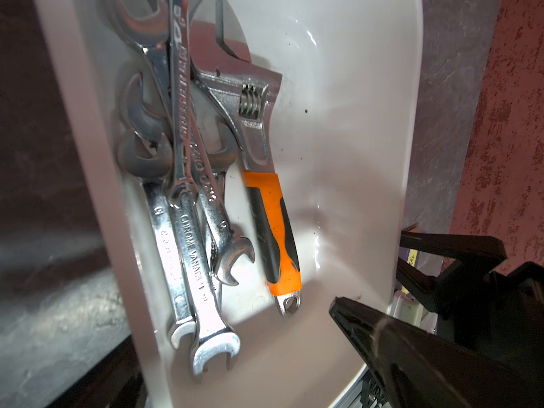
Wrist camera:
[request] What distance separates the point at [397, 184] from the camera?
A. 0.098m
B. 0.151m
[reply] B.
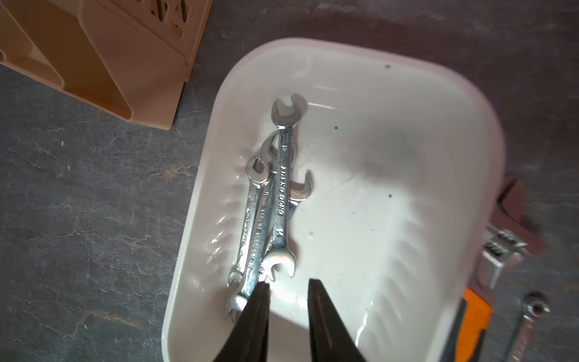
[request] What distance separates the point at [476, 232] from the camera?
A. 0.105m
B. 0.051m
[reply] A.
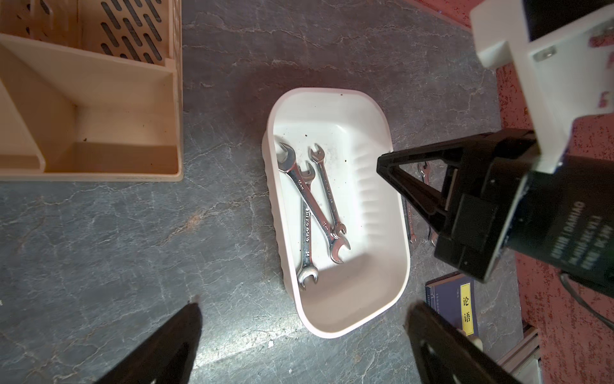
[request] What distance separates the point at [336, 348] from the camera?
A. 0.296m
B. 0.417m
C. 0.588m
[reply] A.
